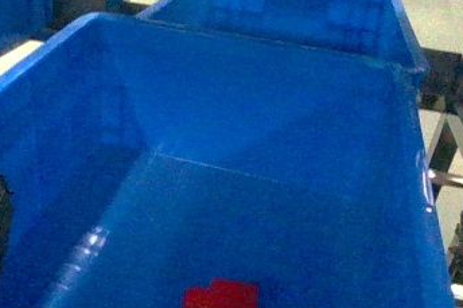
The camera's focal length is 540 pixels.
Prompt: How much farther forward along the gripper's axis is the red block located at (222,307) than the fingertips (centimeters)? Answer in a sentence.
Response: The fingertips would draw even with the red block located at (222,307) after a forward move of 19.1 centimeters.

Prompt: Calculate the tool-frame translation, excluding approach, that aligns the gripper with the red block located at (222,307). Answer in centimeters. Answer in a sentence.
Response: In the tool frame, pointing the fingers straight at the red block located at (222,307) calls for a shift of 1.5 centimeters to the right and 29.2 centimeters down.

